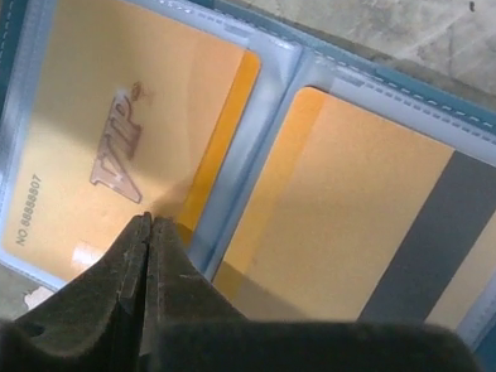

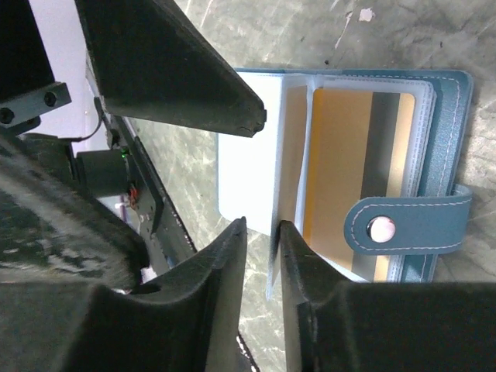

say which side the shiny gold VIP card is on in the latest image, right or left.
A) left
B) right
B) right
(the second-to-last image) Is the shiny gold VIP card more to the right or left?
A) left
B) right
A) left
